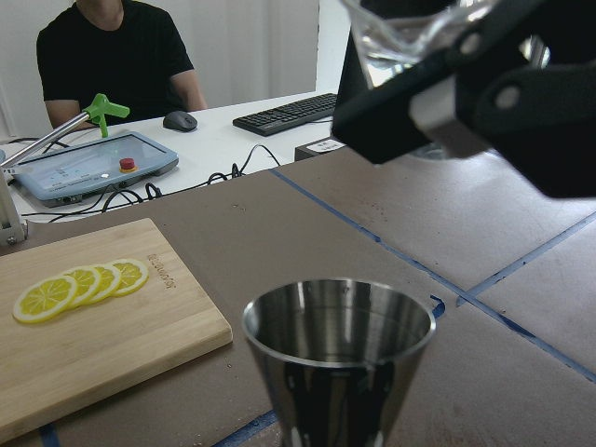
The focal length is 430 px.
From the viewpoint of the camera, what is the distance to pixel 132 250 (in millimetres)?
497

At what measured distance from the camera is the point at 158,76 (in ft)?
4.828

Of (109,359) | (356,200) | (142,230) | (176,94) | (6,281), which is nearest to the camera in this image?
(109,359)

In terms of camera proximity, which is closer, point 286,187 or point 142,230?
point 142,230

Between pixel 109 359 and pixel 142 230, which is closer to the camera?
pixel 109 359

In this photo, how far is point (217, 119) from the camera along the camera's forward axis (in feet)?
4.232

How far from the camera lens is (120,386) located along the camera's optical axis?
0.351 m

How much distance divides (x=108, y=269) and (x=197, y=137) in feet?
2.499

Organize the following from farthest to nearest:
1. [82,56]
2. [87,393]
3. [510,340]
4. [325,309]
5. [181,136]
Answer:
[82,56] → [181,136] → [510,340] → [87,393] → [325,309]

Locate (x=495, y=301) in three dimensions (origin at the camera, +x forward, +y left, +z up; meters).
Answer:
(0.463, -0.211, -0.081)

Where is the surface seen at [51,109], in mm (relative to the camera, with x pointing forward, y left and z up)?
(1366, 781, 369)

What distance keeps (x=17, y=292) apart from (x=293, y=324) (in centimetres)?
40.5

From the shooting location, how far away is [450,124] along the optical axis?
104 mm

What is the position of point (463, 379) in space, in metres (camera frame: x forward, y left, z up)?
(0.374, -0.142, -0.133)

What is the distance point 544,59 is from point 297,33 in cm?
237.8

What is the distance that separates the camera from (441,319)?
436 mm

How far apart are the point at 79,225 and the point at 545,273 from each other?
1.905ft

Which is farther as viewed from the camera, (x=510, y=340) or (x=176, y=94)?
(x=176, y=94)

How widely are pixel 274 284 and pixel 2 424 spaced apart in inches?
10.40

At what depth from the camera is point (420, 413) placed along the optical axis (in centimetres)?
34.3

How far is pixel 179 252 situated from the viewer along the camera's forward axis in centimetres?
52.5

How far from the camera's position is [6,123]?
6.907 feet

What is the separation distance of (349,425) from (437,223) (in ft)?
1.743
